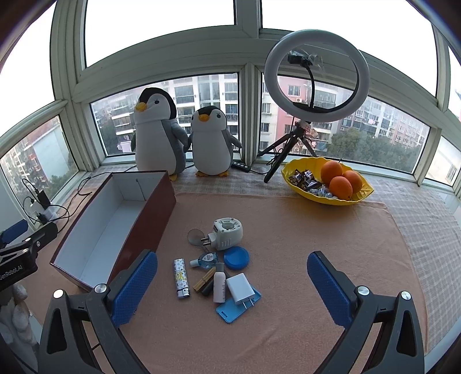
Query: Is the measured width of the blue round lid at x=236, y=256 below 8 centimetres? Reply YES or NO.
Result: YES
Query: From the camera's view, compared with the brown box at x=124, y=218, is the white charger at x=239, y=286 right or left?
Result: right
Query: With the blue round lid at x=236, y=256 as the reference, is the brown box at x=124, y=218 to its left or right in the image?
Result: left
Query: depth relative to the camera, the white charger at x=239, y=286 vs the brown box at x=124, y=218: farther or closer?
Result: closer
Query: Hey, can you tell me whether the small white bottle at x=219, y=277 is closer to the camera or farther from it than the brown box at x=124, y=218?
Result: closer
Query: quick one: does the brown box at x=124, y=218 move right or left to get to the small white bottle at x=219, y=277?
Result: right
